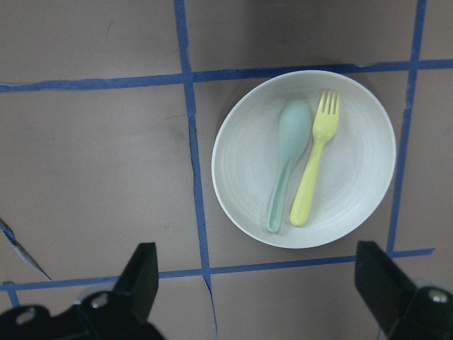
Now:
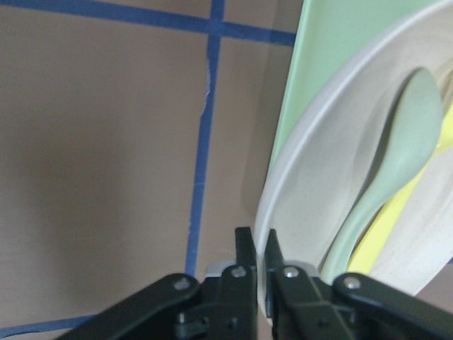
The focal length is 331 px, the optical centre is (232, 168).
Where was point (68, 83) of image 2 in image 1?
out of view
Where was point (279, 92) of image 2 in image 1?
out of view
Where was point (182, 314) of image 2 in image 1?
on the gripper
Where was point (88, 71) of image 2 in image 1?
out of view
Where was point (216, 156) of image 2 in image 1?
out of view
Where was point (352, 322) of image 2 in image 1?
on the gripper
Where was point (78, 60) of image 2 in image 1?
out of view
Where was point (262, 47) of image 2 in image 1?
out of view
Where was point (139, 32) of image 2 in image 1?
out of view
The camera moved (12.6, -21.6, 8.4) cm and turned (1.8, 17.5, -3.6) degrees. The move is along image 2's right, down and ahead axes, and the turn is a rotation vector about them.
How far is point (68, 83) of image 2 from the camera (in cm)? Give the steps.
In image 1: out of view, so can't triangulate
Depth by eye ≈ 21.7 cm
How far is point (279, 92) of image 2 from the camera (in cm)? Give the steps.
In image 1: out of view, so can't triangulate
Depth by eye ≈ 27.1 cm
